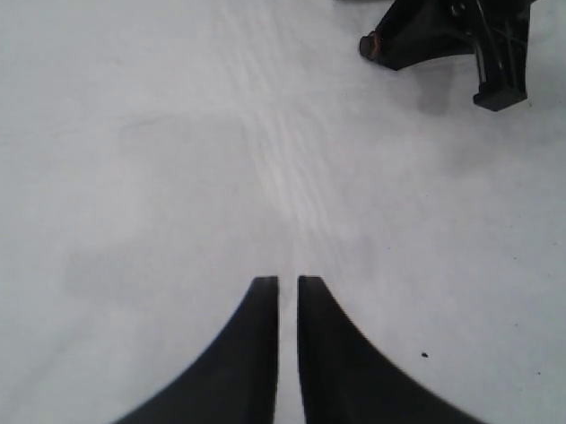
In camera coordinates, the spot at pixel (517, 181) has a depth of 12.3 inches.
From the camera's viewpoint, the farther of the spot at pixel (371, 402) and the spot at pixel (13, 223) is the spot at pixel (13, 223).
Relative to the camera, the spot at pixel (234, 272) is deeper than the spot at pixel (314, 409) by 6.9 inches.
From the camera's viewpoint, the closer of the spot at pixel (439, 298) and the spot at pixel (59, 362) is the spot at pixel (59, 362).
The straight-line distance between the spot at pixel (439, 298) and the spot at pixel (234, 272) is 5.0 inches.
